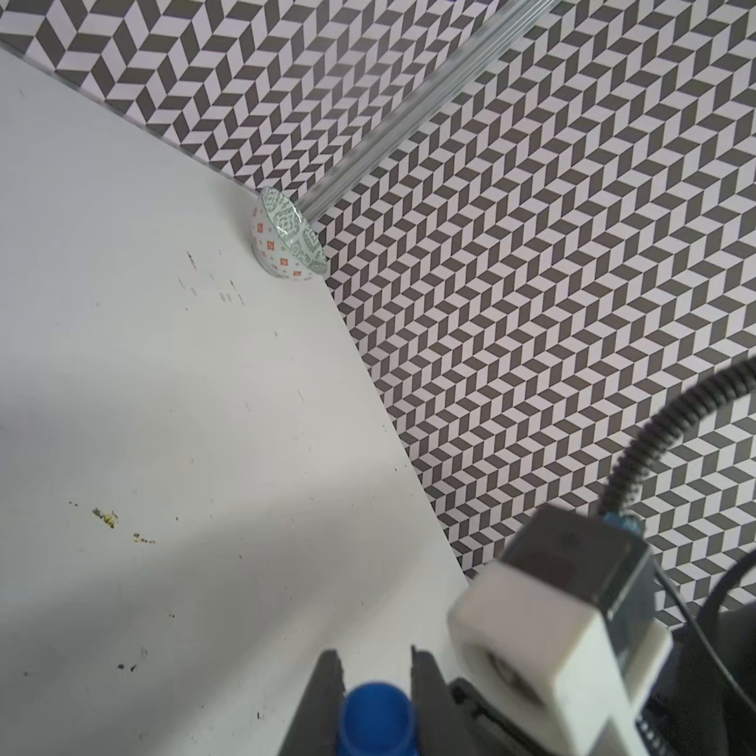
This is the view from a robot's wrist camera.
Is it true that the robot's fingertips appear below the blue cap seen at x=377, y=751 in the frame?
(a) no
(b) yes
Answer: a
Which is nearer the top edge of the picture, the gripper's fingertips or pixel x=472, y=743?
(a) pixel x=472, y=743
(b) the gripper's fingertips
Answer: b
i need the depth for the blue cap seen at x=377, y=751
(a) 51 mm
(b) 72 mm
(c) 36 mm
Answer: b
